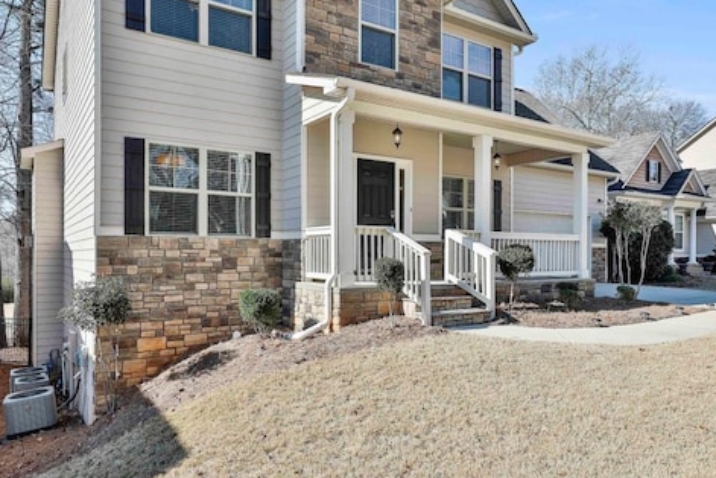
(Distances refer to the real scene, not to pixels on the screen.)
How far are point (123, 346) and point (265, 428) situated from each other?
147 inches

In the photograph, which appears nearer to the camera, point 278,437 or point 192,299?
point 278,437

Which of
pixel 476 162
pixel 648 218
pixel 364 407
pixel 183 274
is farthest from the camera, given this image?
pixel 648 218

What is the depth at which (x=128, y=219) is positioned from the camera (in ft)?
25.3

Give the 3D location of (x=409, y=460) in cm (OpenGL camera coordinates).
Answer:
(41, -177, -415)

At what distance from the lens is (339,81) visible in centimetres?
751

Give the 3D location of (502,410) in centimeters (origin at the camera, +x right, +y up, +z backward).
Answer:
(135, -161, -490)

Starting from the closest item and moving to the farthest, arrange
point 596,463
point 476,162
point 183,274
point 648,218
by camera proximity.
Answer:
point 596,463, point 183,274, point 476,162, point 648,218

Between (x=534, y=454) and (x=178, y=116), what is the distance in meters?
6.87

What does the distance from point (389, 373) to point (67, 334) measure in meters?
7.65

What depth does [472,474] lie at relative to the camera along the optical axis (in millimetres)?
3944

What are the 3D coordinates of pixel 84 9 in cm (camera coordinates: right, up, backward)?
(-450, 376, -859)

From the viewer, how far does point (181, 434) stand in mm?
5304

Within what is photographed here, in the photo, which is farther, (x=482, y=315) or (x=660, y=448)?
(x=482, y=315)

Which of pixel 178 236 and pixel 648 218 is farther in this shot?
pixel 648 218

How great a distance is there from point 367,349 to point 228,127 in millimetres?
4470

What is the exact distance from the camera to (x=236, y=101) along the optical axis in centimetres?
878

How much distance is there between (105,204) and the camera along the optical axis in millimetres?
7561

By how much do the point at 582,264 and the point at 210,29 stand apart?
8.66m

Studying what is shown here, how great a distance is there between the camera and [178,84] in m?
8.21

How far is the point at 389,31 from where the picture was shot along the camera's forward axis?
397 inches

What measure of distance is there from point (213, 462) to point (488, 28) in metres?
11.1

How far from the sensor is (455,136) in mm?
11094
